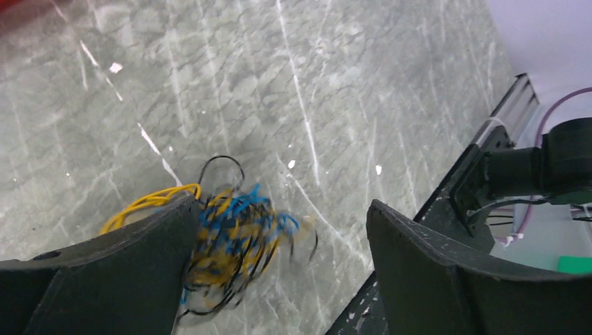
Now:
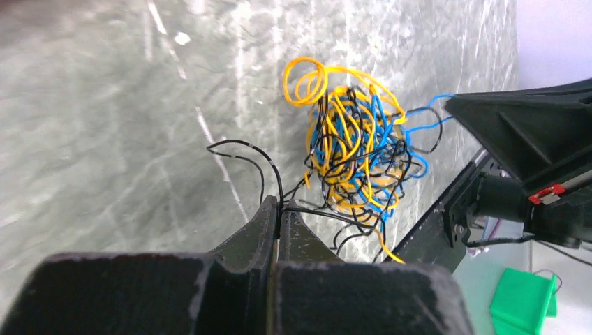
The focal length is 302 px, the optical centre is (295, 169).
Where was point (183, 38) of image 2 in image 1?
[116, 67]
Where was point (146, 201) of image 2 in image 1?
[98, 212]
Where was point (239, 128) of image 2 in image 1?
[185, 137]
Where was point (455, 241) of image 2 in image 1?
[473, 229]
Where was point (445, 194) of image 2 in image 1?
[447, 180]
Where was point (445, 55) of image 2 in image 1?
[405, 44]
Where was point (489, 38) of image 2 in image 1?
[455, 22]
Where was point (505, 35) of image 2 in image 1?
[476, 17]
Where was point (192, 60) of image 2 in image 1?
[127, 84]
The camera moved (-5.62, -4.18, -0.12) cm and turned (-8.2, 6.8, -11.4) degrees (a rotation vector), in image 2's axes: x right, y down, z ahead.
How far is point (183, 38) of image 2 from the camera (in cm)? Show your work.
Same point in image 1: (116, 67)
Lens distortion: small
Corrected for the turn = (116, 67) rotated by (8.2, -6.8, 11.4) degrees = (81, -39)
Parallax in x = 81 - 183 = -102 px
Pixels from centre = 81 - 295 = -214 px
Depth = (focal length * move right - pixels from centre * move ahead) / parallax = (302 * (-5.62) - (-214) * (-0.12)) / (-102) = (-1697.24 - 25.68) / (-102) = -1722.92 / (-102) = 16.9 cm
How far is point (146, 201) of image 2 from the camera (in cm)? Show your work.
Same point in image 1: (98, 212)
Lens distortion: small
Corrected for the turn = (98, 212) rotated by (8.2, -6.8, 11.4) degrees = (42, 124)
Parallax in x = 42 - 146 = -104 px
Pixels from centre = 42 - 295 = -253 px
Depth = (focal length * move right - pixels from centre * move ahead) / parallax = (302 * (-5.62) - (-253) * (-0.12)) / (-104) = (-1697.24 - 30.36) / (-104) = -1727.6 / (-104) = 16.6 cm
